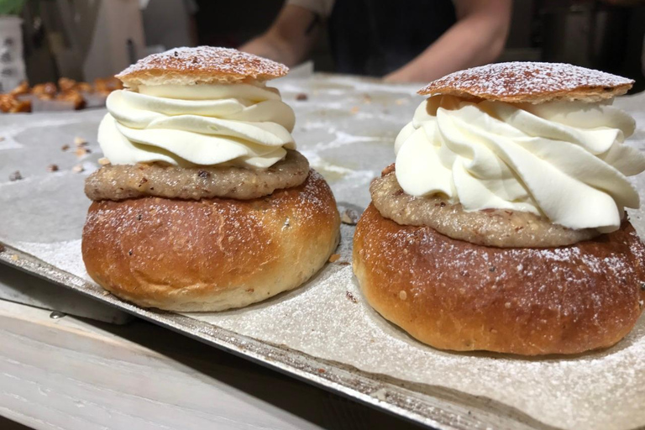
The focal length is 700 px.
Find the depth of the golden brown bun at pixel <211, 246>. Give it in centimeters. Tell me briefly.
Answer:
Looks like 25.0 cm.
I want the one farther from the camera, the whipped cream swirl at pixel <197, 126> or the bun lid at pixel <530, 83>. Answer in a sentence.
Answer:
The whipped cream swirl lies farther out.
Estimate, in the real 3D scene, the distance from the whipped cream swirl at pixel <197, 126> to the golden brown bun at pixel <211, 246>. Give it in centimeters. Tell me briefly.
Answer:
Somewhere around 4.5 cm.
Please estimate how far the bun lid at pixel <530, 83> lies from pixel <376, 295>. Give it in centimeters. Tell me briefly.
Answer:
Estimated: 8.7 cm.
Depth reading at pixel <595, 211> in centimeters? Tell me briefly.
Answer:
Around 22.4 cm.
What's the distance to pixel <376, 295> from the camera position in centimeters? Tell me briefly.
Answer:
Looks like 24.4 cm.
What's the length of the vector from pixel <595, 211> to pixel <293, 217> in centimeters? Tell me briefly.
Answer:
Around 10.8 cm.
